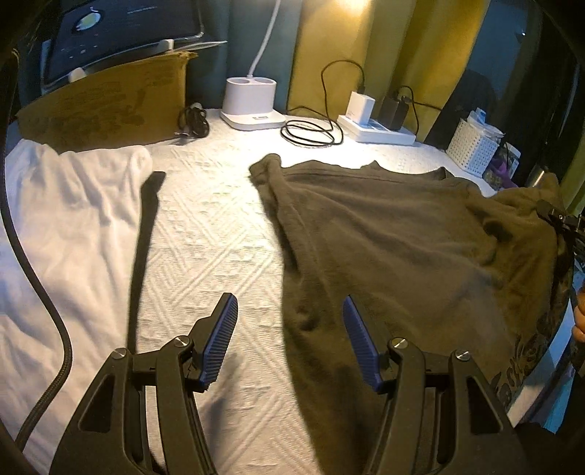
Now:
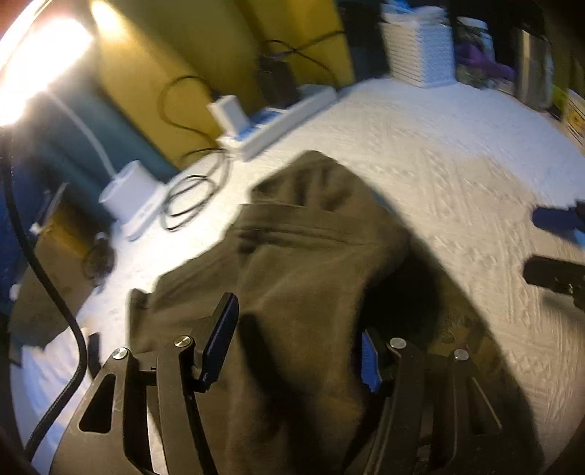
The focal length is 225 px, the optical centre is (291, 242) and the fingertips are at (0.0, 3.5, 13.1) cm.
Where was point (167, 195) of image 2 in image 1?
[287, 121]
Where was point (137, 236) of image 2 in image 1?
[244, 128]
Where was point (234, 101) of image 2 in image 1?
[373, 102]
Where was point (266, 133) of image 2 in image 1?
[375, 134]
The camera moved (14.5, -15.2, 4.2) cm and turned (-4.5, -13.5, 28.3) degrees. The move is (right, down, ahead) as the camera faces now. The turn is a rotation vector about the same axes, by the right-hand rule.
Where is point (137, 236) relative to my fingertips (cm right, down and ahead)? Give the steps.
Match in image 1: (244, 128)
Lens distortion: too large to triangulate
Depth ≈ 27.2 cm
Right of the camera ≈ -22.5 cm
Down from the camera ≈ -0.9 cm
From the fingertips = (right, down, depth) - fingertips = (-22.5, -0.9, 27.2) - (0.0, 3.5, 13.1) = (-22.5, -4.4, 14.1) cm
If I closed now, would that point be between the fingertips? no
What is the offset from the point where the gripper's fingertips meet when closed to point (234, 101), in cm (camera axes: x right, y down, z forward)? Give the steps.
Match in image 1: (373, 102)
Lens distortion: too large to triangulate
Depth ≈ 23.6 cm
Right of the camera ≈ -7.2 cm
Down from the camera ≈ -17.7 cm
From the fingertips = (right, down, depth) - fingertips = (-7.2, -17.7, 23.6) - (0.0, 3.5, 13.1) = (-7.2, -21.2, 10.5) cm
If I closed now, would that point be between the fingertips? no
